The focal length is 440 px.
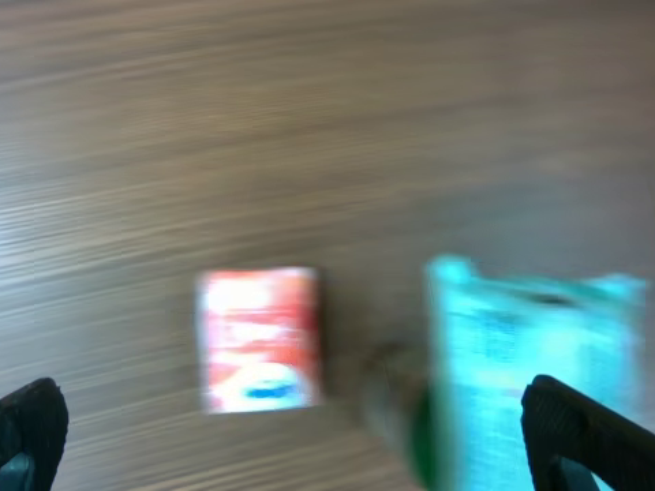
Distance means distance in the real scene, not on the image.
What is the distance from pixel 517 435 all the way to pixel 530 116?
0.682 ft

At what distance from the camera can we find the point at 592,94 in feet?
1.012

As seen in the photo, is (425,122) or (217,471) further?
(425,122)

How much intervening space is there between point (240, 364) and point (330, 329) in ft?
0.199

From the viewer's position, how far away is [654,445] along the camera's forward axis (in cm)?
7.2

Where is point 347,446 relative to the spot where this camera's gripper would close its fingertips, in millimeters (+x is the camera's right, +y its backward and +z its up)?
(19, -165, -84)

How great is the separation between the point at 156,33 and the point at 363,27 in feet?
0.415

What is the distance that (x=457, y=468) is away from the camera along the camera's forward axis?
0.178m

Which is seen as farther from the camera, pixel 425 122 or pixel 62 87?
pixel 425 122

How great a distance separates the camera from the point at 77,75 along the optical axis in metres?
0.243

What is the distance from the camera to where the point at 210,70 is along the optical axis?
259mm

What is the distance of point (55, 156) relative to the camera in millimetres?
238

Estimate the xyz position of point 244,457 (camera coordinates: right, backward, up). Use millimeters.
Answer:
(-47, -248, -121)

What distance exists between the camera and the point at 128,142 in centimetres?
24.7

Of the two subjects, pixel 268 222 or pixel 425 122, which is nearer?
pixel 268 222

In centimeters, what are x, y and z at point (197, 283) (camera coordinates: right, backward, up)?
(-7.5, -24.9, -2.1)

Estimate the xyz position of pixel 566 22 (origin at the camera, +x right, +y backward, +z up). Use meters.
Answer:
(0.161, -0.308, 0.150)

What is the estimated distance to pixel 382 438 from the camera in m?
0.263

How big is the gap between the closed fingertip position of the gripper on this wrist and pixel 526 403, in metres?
0.051

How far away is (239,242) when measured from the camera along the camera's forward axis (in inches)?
10.04

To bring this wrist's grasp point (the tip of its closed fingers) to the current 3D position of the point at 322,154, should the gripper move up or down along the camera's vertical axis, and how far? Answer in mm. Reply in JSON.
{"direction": "up", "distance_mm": 89}

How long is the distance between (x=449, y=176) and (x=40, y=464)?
257mm

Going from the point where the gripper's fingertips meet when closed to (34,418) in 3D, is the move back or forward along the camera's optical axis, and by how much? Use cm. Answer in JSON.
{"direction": "back", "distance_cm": 1.9}

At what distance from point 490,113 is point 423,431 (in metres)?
0.204

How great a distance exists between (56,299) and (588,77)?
36.3 cm
